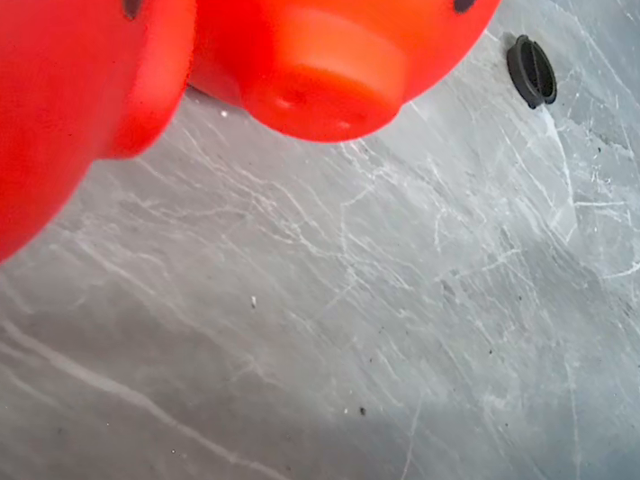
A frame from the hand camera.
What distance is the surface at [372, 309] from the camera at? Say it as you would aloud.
twenty centimetres

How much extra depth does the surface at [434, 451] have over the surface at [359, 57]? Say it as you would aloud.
six centimetres

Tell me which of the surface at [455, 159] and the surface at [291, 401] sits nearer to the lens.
the surface at [291, 401]

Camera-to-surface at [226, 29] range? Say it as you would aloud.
thirteen centimetres

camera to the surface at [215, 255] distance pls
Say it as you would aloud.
seventeen centimetres

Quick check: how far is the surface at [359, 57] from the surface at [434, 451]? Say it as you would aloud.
twelve centimetres

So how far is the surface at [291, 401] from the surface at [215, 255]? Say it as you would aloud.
four centimetres

